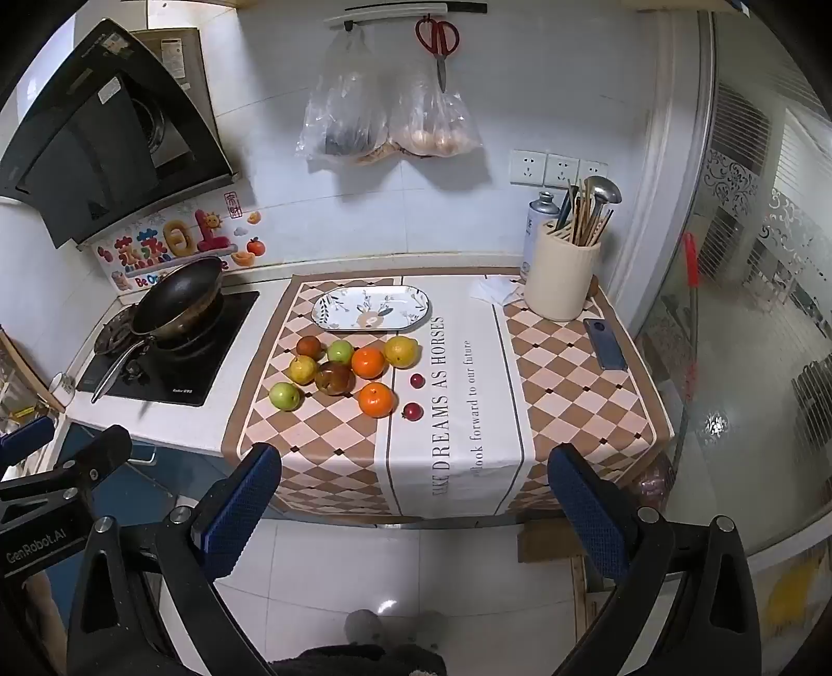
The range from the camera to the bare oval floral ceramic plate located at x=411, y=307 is 767 mm.
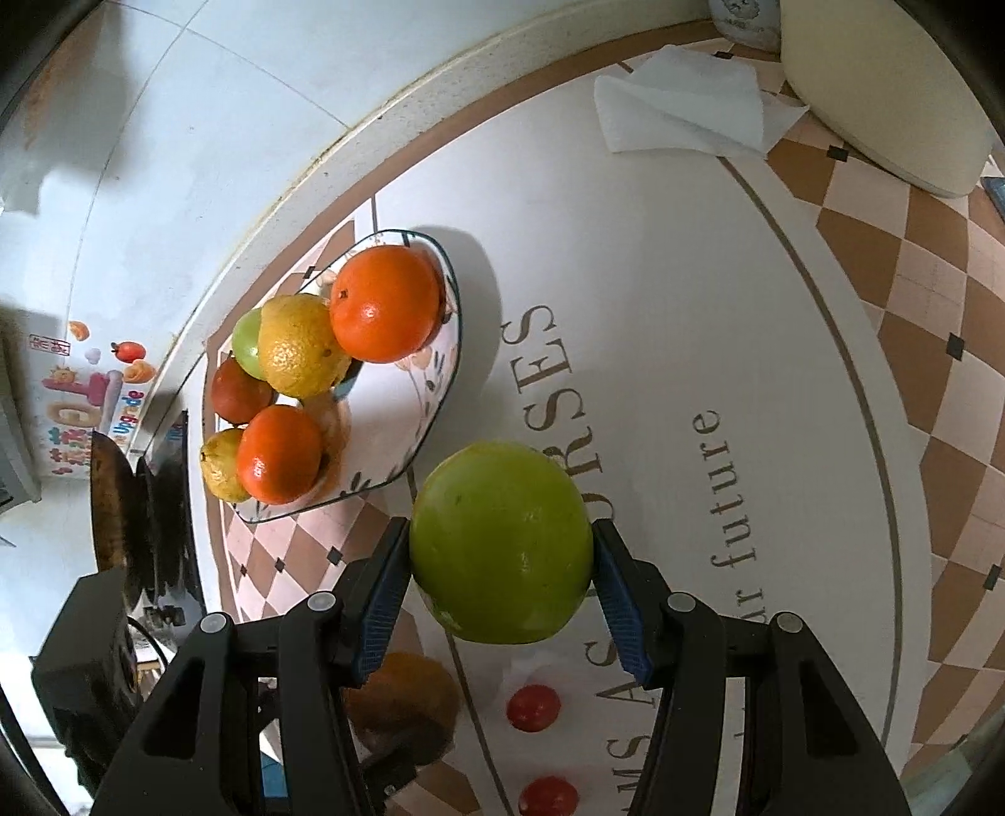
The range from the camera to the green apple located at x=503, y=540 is 90 mm.
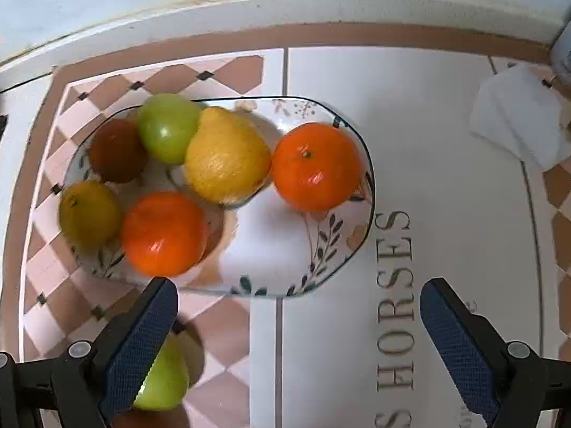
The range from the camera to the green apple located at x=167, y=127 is 233 mm.
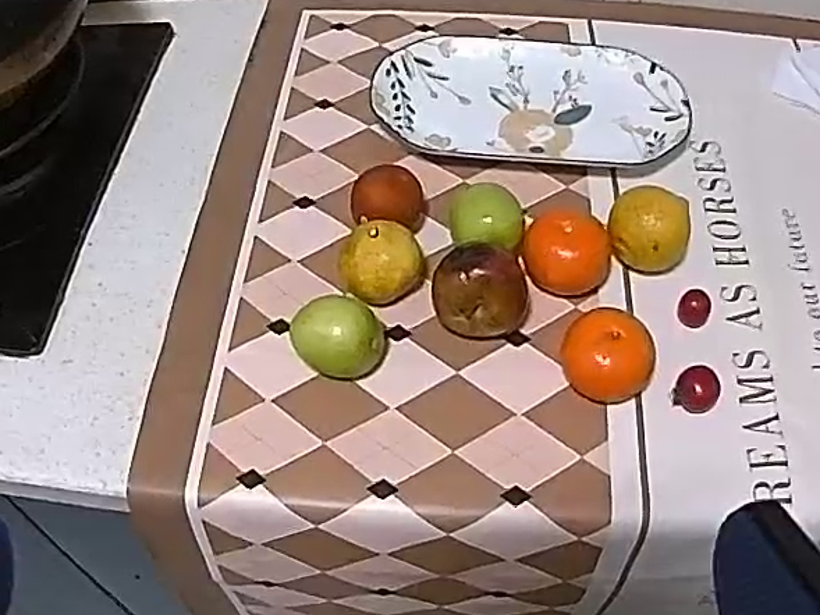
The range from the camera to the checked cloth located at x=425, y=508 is 518 mm.
